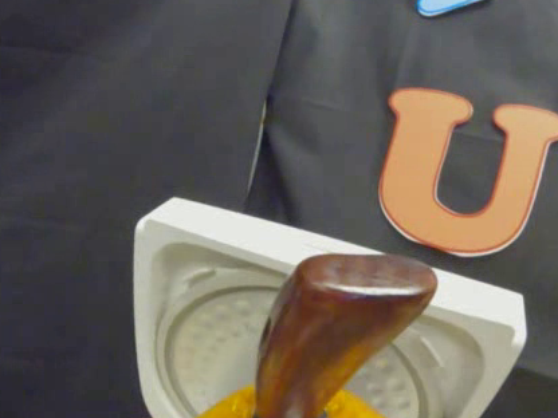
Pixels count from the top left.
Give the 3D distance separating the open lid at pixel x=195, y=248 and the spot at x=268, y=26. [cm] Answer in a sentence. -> The 3D distance between the open lid at pixel x=195, y=248 and the spot at x=268, y=26 comes to 75.0 centimetres.
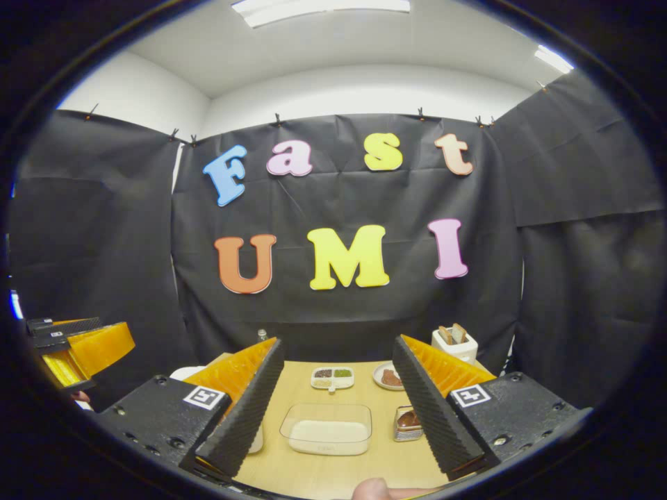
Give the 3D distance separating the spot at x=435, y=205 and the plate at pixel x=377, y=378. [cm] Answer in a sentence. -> The 3D distance between the spot at x=435, y=205 and the plate at pixel x=377, y=378 comes to 92.9 centimetres.
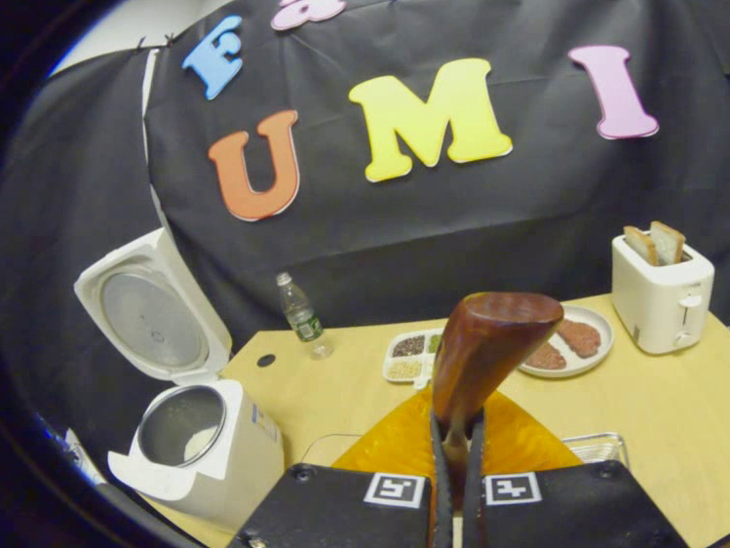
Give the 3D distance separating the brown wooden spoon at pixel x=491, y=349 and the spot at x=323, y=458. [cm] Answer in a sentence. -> The 3D distance between the brown wooden spoon at pixel x=491, y=349 and the spot at x=323, y=458 comes to 46.0 centimetres.
